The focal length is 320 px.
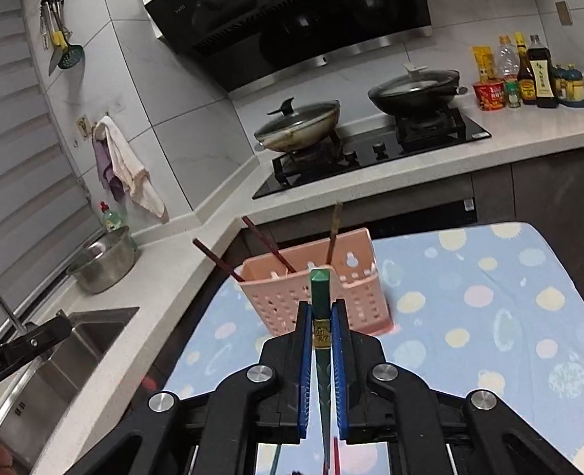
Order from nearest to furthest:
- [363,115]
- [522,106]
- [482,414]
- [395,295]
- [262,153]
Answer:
[482,414]
[395,295]
[522,106]
[363,115]
[262,153]

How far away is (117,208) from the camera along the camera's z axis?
1048 millimetres

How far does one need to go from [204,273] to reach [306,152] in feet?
1.89

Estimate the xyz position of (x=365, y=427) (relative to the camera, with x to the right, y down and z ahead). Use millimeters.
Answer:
(16, 44, 63)

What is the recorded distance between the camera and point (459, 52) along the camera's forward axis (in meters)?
0.99

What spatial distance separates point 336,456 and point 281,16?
1202 mm

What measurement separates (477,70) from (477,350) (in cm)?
117.3

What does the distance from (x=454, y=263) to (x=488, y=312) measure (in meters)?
0.13

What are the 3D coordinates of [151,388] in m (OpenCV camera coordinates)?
(-0.277, 0.290, 0.524)

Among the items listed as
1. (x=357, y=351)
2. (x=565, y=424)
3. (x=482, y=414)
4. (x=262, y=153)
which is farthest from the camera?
(x=262, y=153)

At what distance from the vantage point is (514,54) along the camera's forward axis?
0.84 metres

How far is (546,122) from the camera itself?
675 mm

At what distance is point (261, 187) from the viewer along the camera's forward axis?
1.07 meters

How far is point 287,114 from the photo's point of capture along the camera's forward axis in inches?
40.42

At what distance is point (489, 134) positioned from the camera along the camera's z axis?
720mm

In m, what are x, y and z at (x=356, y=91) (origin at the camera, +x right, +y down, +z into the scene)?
(0.257, -0.601, 1.192)

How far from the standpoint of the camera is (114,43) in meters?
0.73

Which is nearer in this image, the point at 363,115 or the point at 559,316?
the point at 559,316

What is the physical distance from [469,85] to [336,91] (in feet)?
1.84

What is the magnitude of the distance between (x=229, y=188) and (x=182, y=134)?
280 millimetres

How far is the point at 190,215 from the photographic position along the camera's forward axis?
978 mm

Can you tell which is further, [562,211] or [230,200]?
[230,200]
